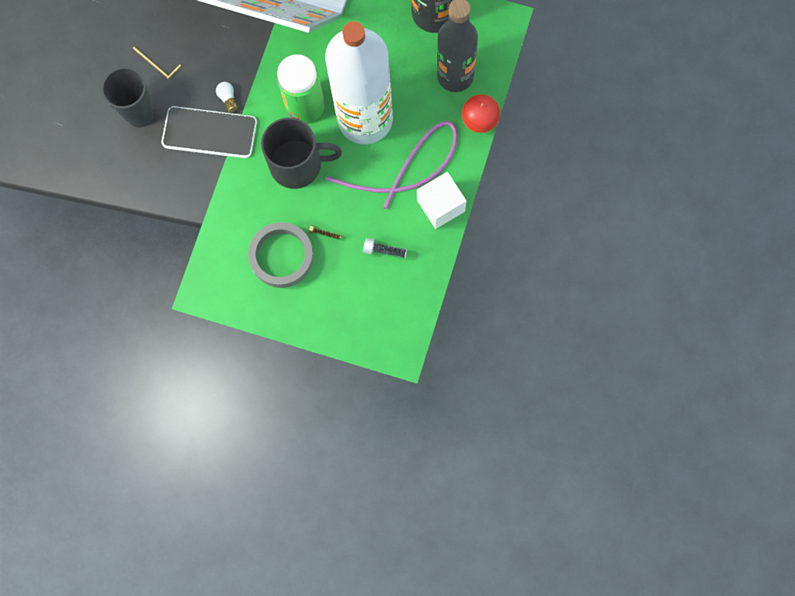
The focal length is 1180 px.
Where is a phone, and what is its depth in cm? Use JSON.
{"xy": [210, 132], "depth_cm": 186.8}
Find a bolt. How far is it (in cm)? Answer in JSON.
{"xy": [324, 233], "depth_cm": 182.6}
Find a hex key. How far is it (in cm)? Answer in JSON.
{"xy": [155, 66], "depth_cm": 190.2}
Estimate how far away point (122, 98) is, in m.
1.858
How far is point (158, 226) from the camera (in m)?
2.504
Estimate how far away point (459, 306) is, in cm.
245.0
